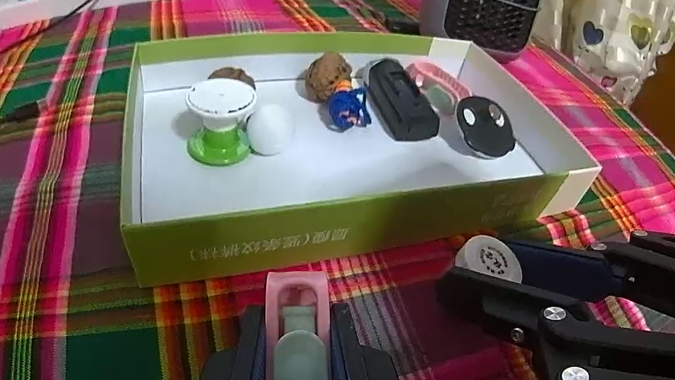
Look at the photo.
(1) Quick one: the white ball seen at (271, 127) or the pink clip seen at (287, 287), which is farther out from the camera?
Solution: The white ball
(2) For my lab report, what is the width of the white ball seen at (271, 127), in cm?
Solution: 2.4 centimeters
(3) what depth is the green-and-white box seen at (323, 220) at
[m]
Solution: 0.142 meters
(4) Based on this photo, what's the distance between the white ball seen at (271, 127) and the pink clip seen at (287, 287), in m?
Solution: 0.100 meters
